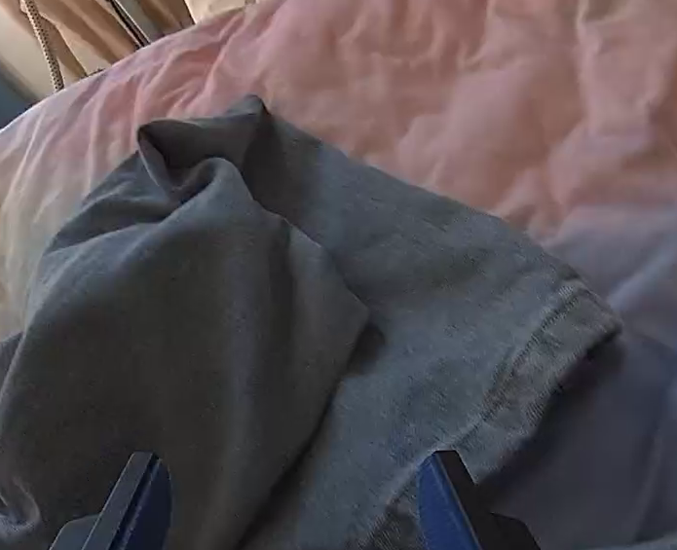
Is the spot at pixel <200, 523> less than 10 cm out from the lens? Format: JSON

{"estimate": false}

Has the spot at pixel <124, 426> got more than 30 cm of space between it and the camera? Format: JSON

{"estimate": false}

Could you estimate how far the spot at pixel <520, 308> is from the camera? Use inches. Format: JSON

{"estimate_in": 7.2}

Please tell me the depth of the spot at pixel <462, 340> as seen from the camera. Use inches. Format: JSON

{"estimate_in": 7.5}

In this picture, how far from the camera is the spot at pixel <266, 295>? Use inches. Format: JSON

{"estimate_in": 8.6}

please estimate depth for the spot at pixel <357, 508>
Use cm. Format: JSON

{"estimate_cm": 17.8}

